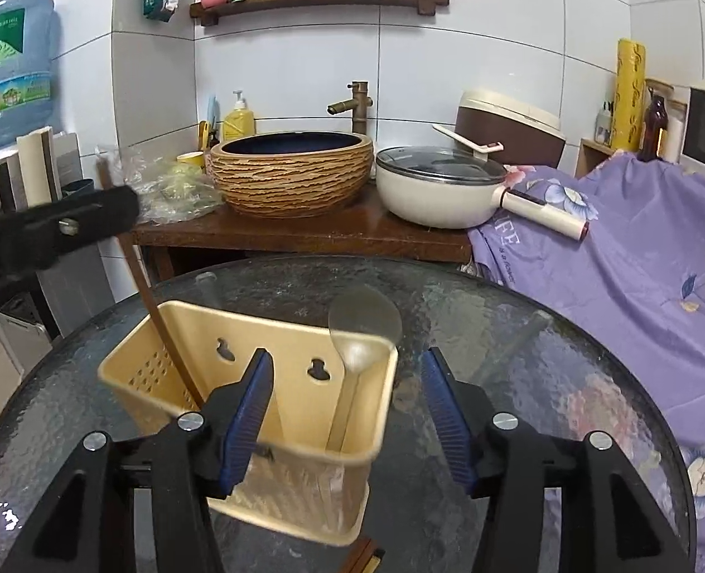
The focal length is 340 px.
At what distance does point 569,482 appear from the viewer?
65 millimetres

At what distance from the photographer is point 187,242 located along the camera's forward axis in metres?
0.669

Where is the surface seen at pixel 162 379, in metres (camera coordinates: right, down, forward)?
(-0.117, 0.059, 0.185)

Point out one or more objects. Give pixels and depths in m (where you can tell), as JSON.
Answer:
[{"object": "purple floral cloth", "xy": [679, 297]}, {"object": "cream plastic utensil holder", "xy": [289, 407], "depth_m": 0.204}, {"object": "cream lidded pan", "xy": [440, 190], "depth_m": 0.587}, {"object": "round glass table", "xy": [541, 330]}, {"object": "woven basin", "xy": [289, 173], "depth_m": 0.614}, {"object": "clear plastic spoon", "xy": [363, 330]}]

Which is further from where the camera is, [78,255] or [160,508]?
[78,255]

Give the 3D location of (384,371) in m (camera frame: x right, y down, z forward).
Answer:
(0.014, 0.039, 0.154)

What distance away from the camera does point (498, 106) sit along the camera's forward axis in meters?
0.687

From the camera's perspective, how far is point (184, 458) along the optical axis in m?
0.065

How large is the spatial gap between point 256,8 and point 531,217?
0.930 meters

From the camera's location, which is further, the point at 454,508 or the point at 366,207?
the point at 366,207

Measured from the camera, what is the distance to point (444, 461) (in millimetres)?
263

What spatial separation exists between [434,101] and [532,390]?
0.863 meters

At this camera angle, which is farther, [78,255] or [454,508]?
[78,255]

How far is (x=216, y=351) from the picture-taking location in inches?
7.79

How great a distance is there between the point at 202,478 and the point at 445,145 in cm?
105.3

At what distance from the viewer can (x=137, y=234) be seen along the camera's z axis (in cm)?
67.3

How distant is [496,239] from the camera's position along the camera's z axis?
0.627 metres
